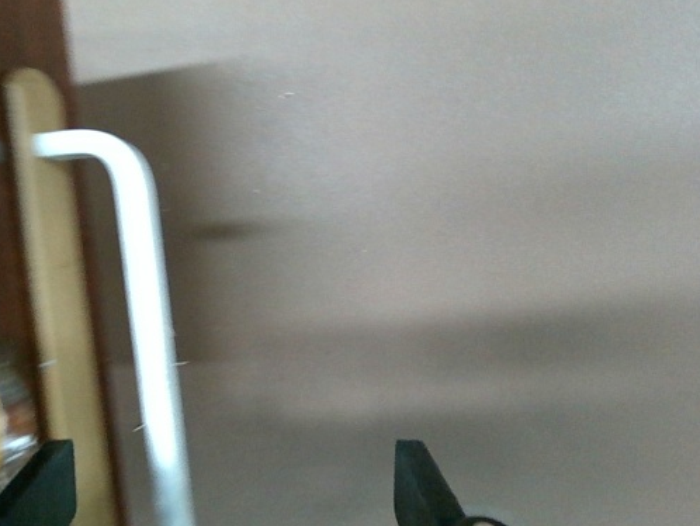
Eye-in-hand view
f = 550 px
Question: State the gripper-frame displacement from the fingertips to the white handle at pixel (x=142, y=328). Round it. Tell me briefly.
Answer: The white handle at pixel (x=142, y=328) is 3 cm left, 4 cm up and 1 cm forward.

